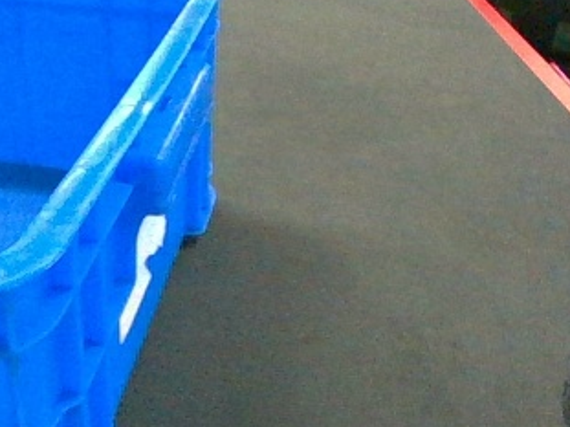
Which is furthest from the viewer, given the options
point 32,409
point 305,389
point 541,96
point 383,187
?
point 541,96

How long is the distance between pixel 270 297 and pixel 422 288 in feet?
0.33

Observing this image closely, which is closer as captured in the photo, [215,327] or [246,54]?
[215,327]

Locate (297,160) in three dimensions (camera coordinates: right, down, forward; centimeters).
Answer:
(1.0, -4.4, 62.8)

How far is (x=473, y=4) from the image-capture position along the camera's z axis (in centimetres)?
106.6

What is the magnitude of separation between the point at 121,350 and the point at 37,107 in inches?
9.67

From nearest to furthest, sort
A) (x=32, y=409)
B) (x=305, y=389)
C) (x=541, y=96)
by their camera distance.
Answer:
(x=32, y=409)
(x=305, y=389)
(x=541, y=96)

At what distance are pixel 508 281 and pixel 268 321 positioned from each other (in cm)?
16.9

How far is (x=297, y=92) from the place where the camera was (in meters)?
0.76

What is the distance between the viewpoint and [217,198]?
1.830ft

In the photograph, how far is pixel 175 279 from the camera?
0.47m

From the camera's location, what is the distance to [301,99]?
0.74 metres

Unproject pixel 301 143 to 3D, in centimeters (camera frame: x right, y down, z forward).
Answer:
(1.4, -6.1, 65.8)

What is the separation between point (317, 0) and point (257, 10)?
10.4 cm

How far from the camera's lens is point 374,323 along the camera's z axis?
45.2cm

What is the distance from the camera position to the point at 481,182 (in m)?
0.62

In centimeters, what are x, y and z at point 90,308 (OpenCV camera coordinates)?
(-7.4, 3.7, 27.6)

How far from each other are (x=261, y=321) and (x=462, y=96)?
1.438ft

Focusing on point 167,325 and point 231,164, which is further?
point 231,164

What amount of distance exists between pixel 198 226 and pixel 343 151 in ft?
0.66

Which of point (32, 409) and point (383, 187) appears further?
point (383, 187)

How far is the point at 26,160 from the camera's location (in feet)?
1.76

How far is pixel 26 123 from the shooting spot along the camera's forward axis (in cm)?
52.0
